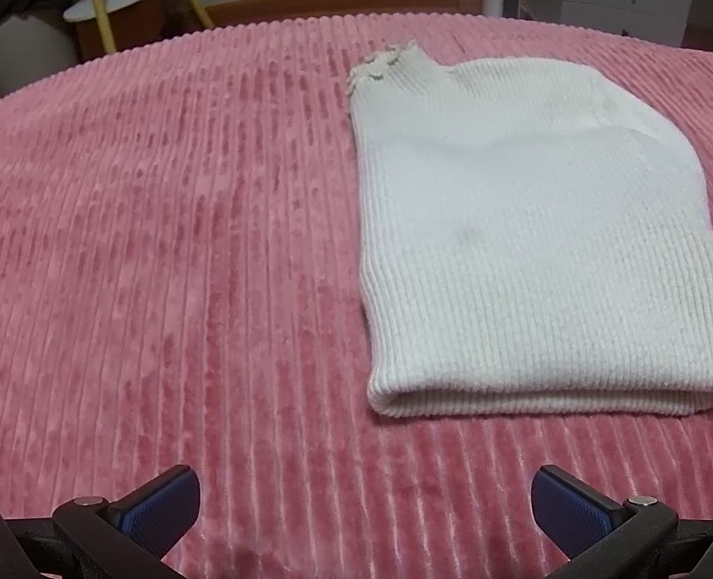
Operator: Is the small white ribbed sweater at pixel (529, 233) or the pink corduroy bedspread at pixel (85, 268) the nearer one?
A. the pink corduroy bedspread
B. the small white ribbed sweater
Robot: B.
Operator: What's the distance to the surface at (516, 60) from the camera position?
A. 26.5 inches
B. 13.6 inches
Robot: B.
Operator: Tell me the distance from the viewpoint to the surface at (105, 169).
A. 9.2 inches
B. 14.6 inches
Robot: B.
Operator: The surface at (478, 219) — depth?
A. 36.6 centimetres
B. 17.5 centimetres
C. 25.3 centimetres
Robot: C.
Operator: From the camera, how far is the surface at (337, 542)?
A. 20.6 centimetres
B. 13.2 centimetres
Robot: A.
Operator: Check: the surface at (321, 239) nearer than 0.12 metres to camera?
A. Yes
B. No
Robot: B.
